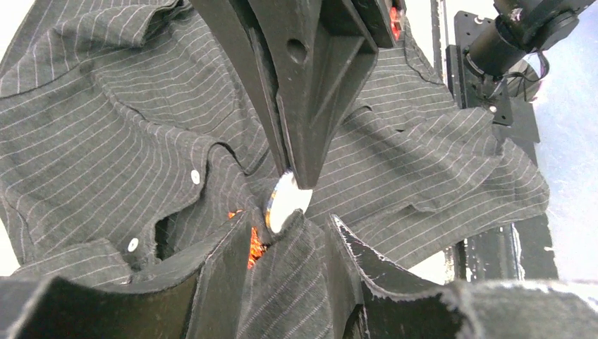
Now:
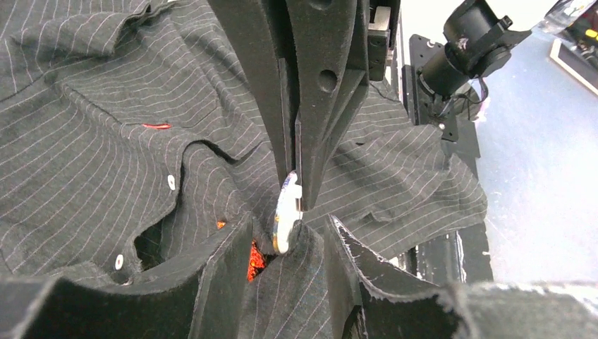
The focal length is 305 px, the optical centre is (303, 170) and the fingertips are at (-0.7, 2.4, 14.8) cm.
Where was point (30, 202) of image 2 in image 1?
[56, 181]
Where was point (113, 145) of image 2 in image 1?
[139, 138]
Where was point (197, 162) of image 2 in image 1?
[219, 157]
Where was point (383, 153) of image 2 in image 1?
[426, 139]
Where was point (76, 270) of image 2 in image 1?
[91, 247]
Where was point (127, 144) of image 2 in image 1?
[152, 139]
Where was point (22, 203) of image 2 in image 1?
[49, 182]
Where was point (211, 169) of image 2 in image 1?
[230, 164]
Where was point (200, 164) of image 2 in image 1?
[221, 159]
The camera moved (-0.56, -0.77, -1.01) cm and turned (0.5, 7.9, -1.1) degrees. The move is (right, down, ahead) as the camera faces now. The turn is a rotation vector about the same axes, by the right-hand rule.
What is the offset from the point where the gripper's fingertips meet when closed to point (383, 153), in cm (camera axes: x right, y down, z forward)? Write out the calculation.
Match in image 1: (426, 139)
Lens distortion: small
Without the rotation = (426, 139) rotated by (-0.5, -7.9, 1.1) degrees = (380, 145)
Disparity in y = 145 - 153 = -8 px, too small to triangulate
Depth by eye ~ 38.2 cm
Right of the camera ~ 10.2 cm
Down from the camera ~ -2.1 cm
Offset = (right, down, depth) - fingertips = (10.2, -2.1, 38.2) - (-0.7, 2.4, 14.8) = (10.9, -4.5, 23.4) cm
Would closing now pinch that exact spot? no
